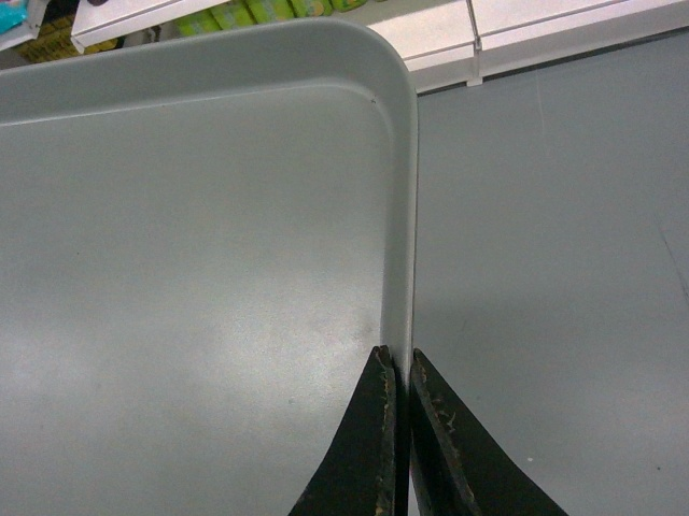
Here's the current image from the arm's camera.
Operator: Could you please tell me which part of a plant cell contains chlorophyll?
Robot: The chloroplasts
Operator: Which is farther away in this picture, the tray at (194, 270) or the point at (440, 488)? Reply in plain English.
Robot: The farther one is the tray at (194, 270).
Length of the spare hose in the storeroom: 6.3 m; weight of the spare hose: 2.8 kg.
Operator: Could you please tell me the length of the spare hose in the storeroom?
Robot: 6.3 m
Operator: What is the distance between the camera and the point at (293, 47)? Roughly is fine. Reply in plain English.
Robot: It's 13 centimeters away.
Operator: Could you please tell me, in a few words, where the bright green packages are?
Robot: On the white shelf
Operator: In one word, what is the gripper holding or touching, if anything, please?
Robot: Tray
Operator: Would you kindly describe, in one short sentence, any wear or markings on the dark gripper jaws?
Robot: The dark jaws have scuffed, worn edges with lighter brownish patches.
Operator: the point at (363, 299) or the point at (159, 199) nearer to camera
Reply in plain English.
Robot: Going with the point at (363, 299).
